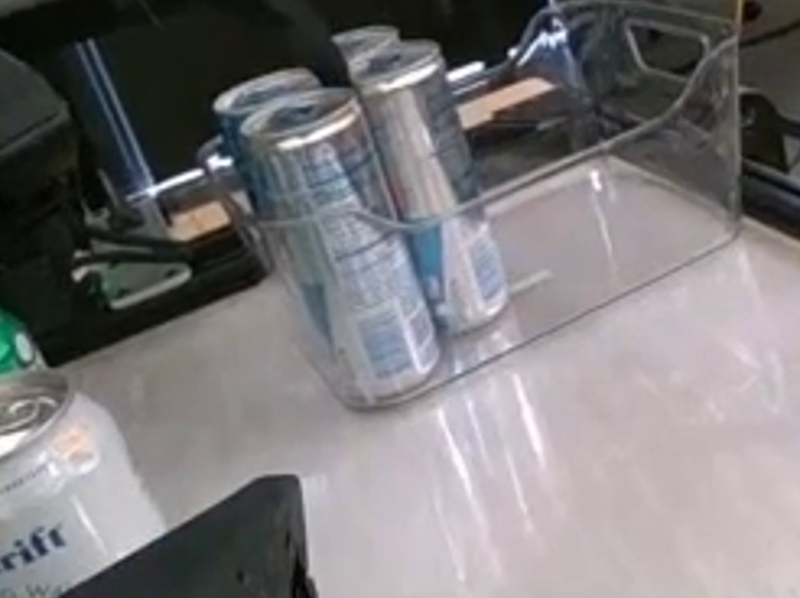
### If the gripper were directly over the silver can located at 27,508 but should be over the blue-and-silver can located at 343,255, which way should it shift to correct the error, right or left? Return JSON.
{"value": "right"}

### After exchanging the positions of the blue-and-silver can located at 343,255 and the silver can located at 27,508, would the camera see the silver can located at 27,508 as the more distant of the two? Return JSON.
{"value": "yes"}

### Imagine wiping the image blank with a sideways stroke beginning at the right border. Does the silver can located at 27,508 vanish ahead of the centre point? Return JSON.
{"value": "no"}

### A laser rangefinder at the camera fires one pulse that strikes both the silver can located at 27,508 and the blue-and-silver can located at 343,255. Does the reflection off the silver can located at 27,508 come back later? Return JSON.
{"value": "no"}

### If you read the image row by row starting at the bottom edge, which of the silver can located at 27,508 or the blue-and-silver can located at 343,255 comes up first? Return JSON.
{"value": "the silver can"}

